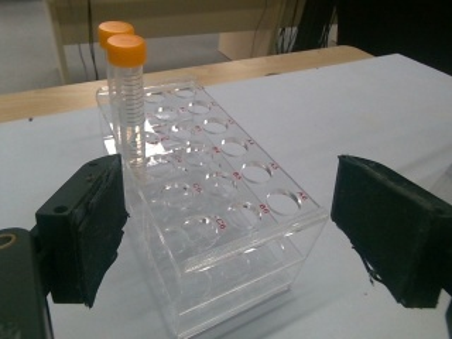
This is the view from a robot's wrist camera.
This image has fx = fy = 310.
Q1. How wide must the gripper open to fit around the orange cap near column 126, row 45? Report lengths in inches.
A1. 0.8 inches

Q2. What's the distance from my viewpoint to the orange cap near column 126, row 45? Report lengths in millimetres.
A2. 160 millimetres

